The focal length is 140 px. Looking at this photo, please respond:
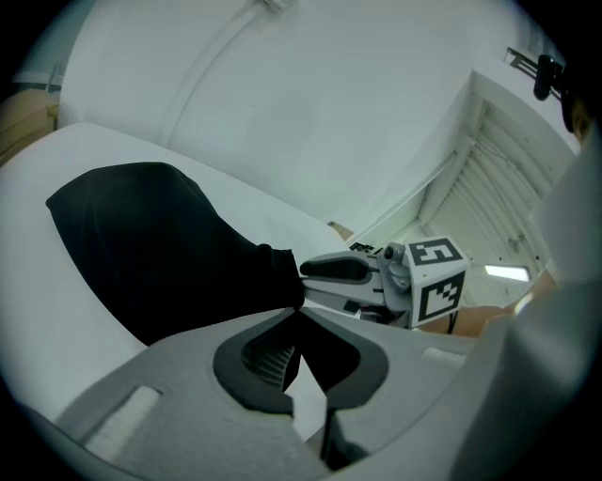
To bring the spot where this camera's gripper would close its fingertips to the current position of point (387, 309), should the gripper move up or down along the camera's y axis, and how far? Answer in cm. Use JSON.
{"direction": "down", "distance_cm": 2.5}

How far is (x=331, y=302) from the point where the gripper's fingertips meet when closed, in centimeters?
5.6

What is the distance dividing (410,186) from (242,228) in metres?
1.760

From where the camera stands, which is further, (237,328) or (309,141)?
(309,141)

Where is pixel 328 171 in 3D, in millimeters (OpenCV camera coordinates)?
(150, -330, 666)

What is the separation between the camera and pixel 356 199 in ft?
3.302

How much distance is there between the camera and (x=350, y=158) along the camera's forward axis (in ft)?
2.124

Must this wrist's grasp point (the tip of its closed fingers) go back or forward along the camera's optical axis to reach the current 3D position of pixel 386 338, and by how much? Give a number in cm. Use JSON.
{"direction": "back", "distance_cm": 5.3}

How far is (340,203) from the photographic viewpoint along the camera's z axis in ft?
3.106

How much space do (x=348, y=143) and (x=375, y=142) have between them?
0.635 ft

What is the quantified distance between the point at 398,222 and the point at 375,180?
254.3 centimetres

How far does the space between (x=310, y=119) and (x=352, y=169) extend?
1.303 feet

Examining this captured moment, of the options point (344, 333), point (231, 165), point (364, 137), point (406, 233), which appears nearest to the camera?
point (344, 333)

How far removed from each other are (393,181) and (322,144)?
875mm

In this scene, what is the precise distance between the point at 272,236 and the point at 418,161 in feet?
4.554

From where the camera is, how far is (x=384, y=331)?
0.211 feet

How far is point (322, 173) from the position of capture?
65.9cm

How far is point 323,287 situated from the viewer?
5.99 inches

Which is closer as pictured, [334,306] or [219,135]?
[334,306]

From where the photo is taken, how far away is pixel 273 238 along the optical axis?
0.376 metres

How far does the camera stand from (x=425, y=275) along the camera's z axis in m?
0.100

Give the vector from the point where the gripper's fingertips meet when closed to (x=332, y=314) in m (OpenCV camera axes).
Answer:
(0.016, 0.003, -0.016)

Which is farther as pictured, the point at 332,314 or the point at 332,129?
the point at 332,129

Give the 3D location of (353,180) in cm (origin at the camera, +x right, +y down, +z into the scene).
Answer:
(33.5, -34.8, 81.0)

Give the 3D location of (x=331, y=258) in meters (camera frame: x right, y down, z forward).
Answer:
(0.045, 0.030, 0.193)

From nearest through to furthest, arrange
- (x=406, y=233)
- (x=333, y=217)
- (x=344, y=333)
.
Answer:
(x=344, y=333) → (x=333, y=217) → (x=406, y=233)

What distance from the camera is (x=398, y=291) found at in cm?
12.5
